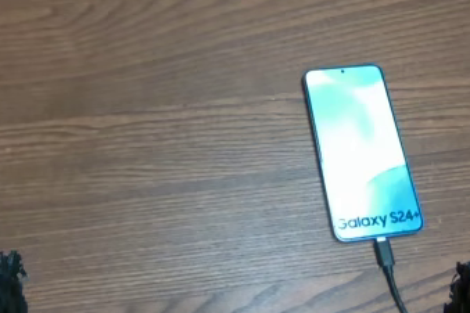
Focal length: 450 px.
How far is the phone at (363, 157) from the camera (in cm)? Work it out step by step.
True size ≈ 15.4 cm
Edge pixels: (345, 68), (380, 236)
Apparent size = √((380 − 345)² + (236 − 68)²) = 172 px
Depth = focal length × true size / apparent size = 450 × 15.4 / 172 = 40.3 cm
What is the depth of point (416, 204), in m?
0.37
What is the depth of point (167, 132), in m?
0.39
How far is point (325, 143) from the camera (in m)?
0.39
